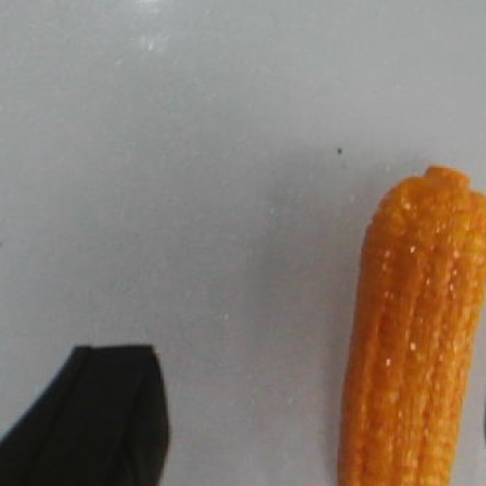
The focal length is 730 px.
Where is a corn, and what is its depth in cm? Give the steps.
Location: (430, 240)
Edges: (349, 359), (466, 382)
Size in the image = sqrt((466 - 349)^2 + (382 - 359)^2) = 119 px
True size: about 4.0 cm
Depth = focal length * true size / size in the image = 730 * 4.0 / 119 = 24.5 cm
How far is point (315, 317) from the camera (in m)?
0.286
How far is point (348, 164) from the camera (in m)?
0.300
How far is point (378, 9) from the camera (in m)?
0.315
